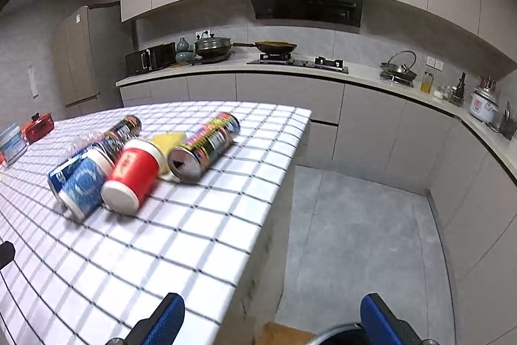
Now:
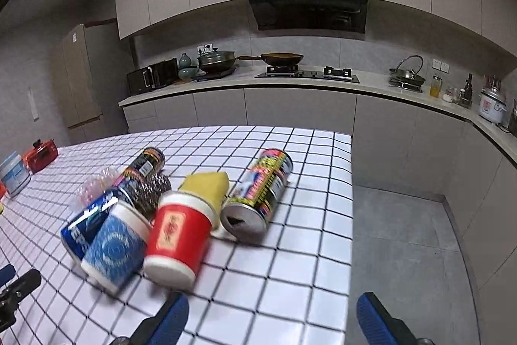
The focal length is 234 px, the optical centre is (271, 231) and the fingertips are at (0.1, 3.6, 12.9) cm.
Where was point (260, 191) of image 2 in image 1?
[200, 140]
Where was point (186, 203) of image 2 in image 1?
[140, 147]
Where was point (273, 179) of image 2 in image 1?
[214, 133]
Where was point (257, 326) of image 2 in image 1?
[176, 240]
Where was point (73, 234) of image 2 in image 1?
[57, 176]
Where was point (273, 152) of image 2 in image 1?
[222, 115]
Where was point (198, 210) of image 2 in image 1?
[148, 152]
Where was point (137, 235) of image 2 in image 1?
[103, 172]
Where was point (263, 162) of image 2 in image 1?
[210, 122]
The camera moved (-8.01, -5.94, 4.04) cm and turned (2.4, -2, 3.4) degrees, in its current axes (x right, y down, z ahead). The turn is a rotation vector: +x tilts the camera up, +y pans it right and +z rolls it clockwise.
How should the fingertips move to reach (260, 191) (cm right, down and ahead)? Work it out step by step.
Match in image 1: (200, 140)
Lens distortion: too large to triangulate
Depth ≈ 25.3 cm
Right of the camera = (x - centre x) · depth / focal length = (260 - 271) · 25.3 / 234 = -1.2 cm
Down from the camera = (y - centre y) · depth / focal length = (191 - 231) · 25.3 / 234 = -4.3 cm
Offset = (right, down, depth) - fingertips = (-1.2, -4.3, 25.3) - (0.1, 3.6, 12.9) = (-1.3, -7.9, 12.4) cm
Is that point where the fingertips would close? no
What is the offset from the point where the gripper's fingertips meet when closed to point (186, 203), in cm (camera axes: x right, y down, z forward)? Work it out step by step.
Match in image 1: (140, 147)
Lens distortion: too large to triangulate
Depth ≈ 22.0 cm
Right of the camera ≈ -8.4 cm
Down from the camera ≈ -2.7 cm
Offset = (right, down, depth) - fingertips = (-8.4, -2.7, 22.0) - (0.1, 3.6, 12.9) = (-8.5, -6.3, 9.1) cm
Is that point where the fingertips would close? no
